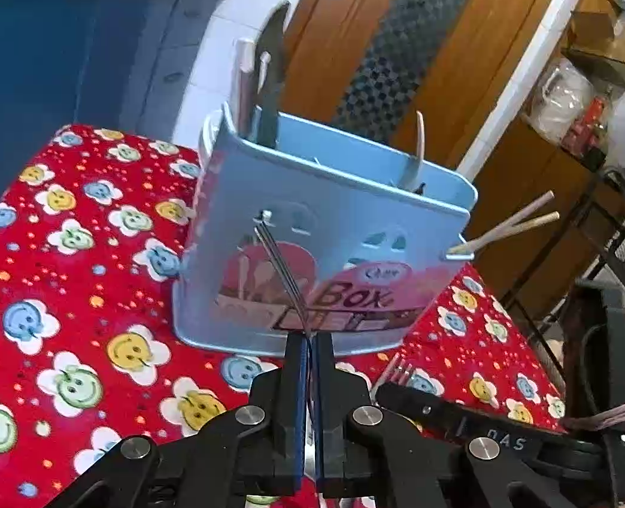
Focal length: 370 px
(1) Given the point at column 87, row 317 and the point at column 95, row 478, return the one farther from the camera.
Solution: I'd go with the point at column 87, row 317.
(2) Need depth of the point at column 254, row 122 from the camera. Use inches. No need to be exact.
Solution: Close to 6 inches.
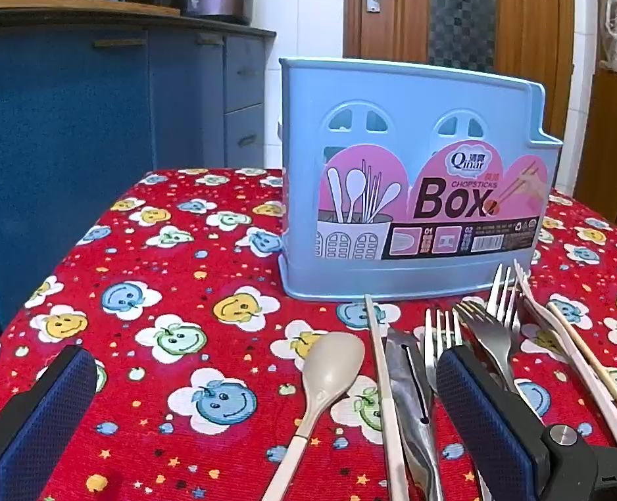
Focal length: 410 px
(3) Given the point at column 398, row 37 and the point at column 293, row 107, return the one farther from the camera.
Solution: I'd go with the point at column 398, row 37.
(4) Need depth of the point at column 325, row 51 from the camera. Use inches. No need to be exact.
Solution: Close to 54 inches.
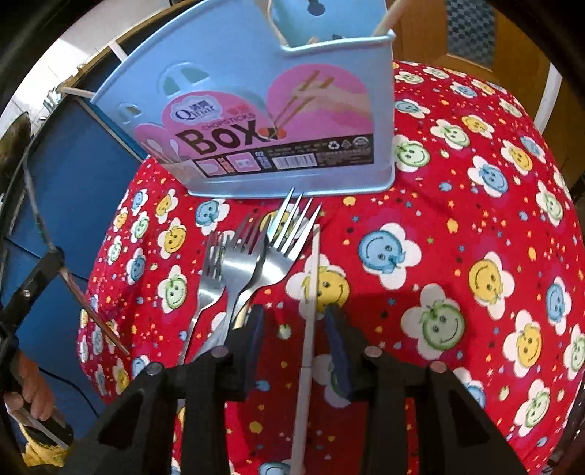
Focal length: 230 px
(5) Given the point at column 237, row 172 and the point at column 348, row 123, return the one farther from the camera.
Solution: I'd go with the point at column 237, row 172.
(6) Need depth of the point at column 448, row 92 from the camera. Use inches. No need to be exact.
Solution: Close to 6 inches.
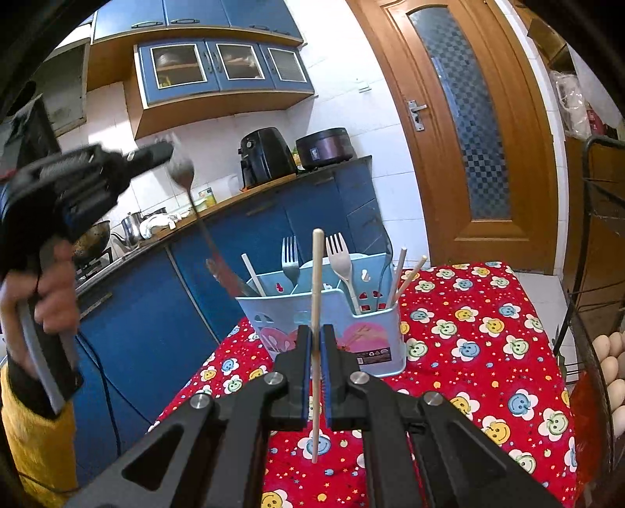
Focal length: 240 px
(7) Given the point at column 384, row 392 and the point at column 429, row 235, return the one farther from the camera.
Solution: I'd go with the point at column 429, row 235.
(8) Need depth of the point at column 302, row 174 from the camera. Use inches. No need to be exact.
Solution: Close to 38 inches.
